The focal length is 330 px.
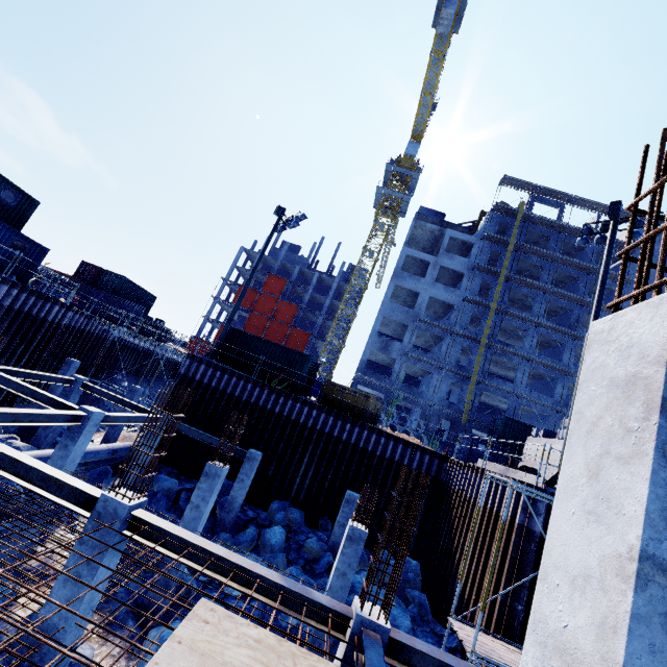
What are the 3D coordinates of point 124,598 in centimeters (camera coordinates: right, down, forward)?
(-633, 804, 1011)

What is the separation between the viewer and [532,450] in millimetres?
16344

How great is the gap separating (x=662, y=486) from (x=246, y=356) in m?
20.9

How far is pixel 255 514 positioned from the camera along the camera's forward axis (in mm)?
16609

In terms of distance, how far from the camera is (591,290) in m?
39.2

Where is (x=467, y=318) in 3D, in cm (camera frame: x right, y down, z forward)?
(1451, -164, 3612)

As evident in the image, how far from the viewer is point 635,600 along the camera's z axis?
1331mm

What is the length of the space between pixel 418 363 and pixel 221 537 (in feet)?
84.3

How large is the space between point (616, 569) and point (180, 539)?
6811mm

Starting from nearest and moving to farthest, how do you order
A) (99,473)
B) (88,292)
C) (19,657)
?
(19,657)
(99,473)
(88,292)

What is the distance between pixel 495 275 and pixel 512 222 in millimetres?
7529

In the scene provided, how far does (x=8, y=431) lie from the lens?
17.8 m

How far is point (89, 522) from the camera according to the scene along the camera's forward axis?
19.8 feet

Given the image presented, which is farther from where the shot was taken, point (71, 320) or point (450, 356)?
point (450, 356)

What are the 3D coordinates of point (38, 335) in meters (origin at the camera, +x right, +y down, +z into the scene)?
(-16.72, 0.09, 18.88)

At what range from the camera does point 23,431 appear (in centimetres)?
1788

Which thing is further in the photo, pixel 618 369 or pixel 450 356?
pixel 450 356

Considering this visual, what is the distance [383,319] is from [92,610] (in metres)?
35.2

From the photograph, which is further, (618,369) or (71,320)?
(71,320)

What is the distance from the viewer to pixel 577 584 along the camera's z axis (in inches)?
63.3

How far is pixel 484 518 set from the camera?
1228cm

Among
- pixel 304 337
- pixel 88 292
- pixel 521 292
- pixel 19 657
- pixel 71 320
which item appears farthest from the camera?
pixel 304 337

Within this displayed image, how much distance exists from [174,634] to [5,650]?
4084mm
